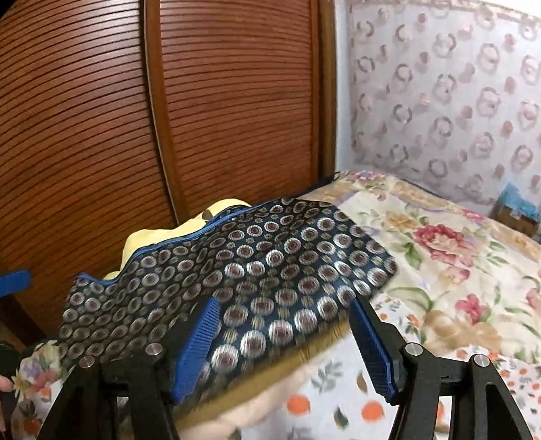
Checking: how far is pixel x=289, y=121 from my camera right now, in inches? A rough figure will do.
Close to 38 inches.
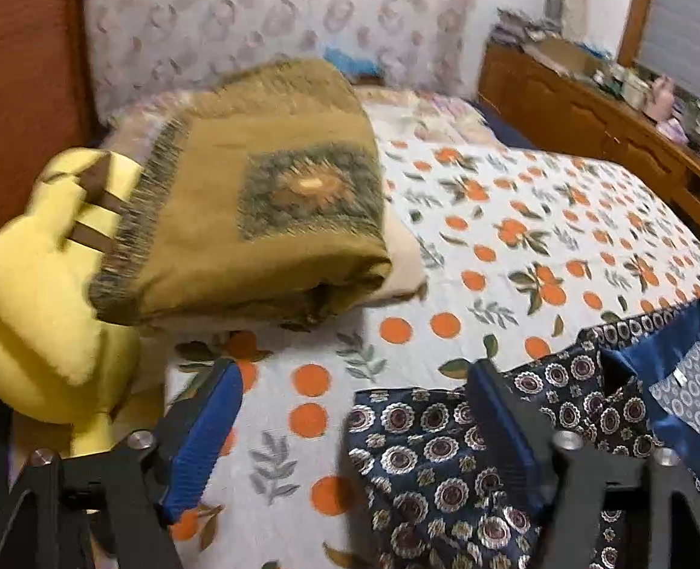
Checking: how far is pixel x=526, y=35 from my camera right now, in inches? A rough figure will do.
Close to 61 inches.
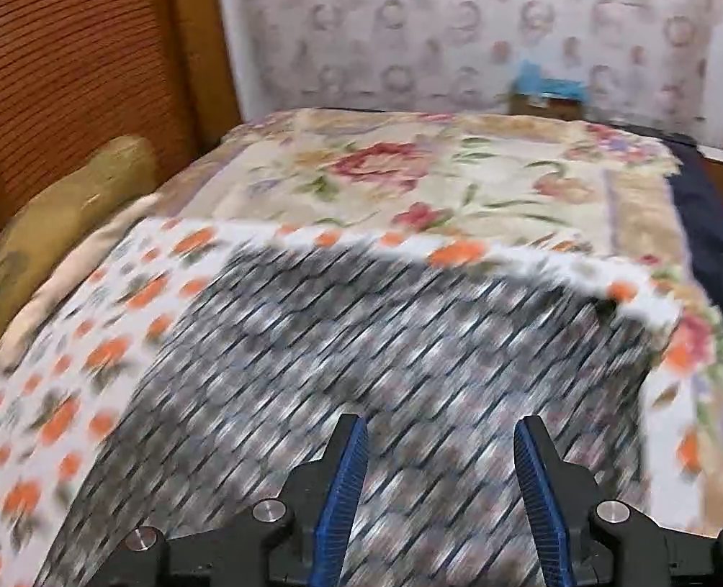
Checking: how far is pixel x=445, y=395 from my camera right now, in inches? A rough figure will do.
Close to 9 inches.
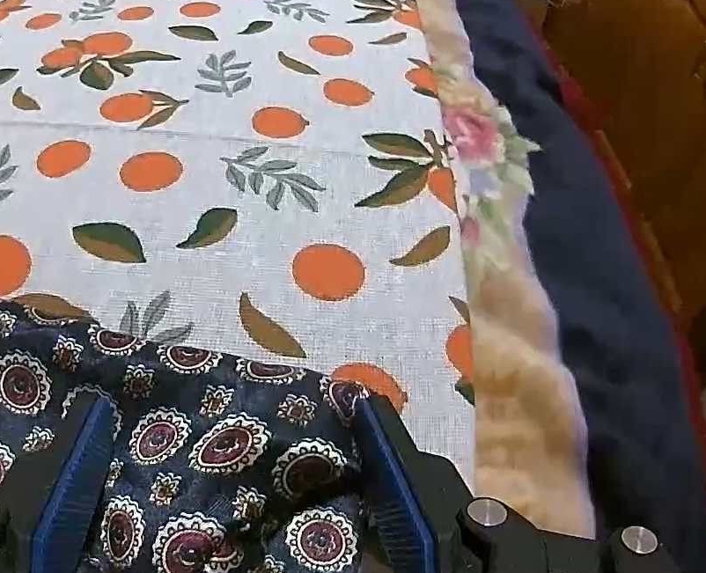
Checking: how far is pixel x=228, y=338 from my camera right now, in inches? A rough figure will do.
Close to 6 inches.
